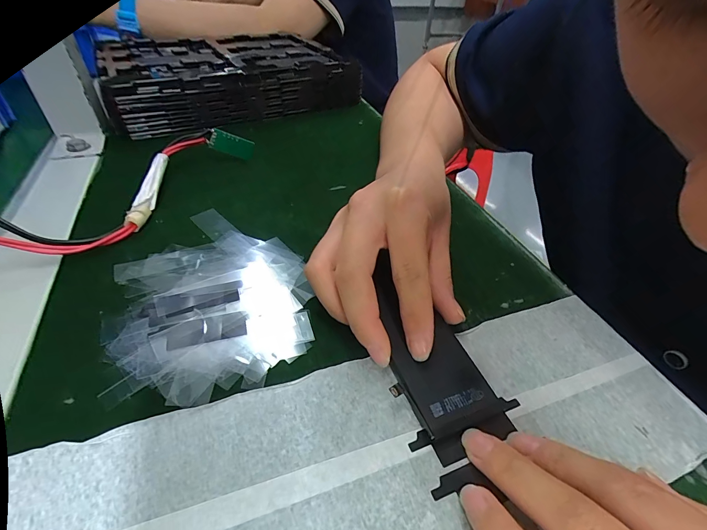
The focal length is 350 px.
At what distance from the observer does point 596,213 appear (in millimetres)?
227

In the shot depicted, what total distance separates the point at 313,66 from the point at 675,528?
45.2cm

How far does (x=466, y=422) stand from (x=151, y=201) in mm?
254

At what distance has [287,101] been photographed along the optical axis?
0.396 m

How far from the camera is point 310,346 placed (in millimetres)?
183

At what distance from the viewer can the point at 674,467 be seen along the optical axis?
146 millimetres

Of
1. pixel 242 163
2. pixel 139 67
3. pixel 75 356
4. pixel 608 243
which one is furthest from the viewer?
pixel 139 67

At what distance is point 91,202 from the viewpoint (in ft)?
1.128

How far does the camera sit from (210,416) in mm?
154

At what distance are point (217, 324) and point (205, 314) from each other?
0.011 meters

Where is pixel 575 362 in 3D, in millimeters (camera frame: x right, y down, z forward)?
(115, 51, 182)

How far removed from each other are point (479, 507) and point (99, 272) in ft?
0.754

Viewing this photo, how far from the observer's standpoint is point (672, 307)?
213 mm

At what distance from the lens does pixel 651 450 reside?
151 mm

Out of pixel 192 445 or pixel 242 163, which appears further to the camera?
pixel 242 163

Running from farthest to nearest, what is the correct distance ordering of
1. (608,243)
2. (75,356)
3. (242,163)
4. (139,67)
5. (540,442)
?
(139,67)
(242,163)
(608,243)
(75,356)
(540,442)

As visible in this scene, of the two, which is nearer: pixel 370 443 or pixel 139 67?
pixel 370 443

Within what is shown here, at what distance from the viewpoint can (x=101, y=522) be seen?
0.124m

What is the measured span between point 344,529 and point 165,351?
11.4 centimetres

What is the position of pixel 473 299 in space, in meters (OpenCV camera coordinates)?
(0.072, 0.021, 0.211)

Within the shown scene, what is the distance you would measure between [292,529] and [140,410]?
0.271ft

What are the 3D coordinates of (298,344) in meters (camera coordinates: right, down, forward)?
(-0.029, 0.042, 0.183)

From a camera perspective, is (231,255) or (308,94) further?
(308,94)
